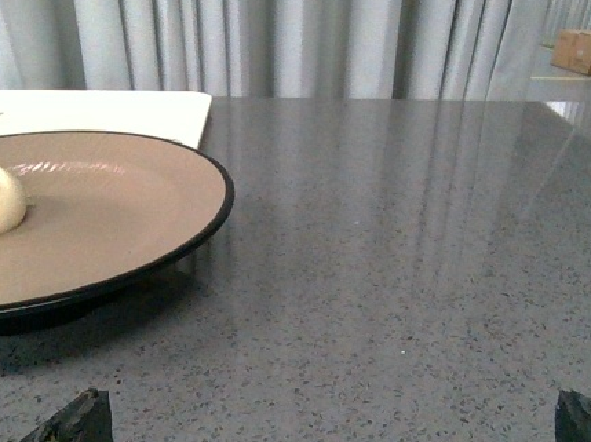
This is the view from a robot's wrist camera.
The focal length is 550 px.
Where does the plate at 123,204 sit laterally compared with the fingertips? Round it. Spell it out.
Ten centimetres left.
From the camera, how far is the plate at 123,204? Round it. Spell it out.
Thirty-three centimetres.
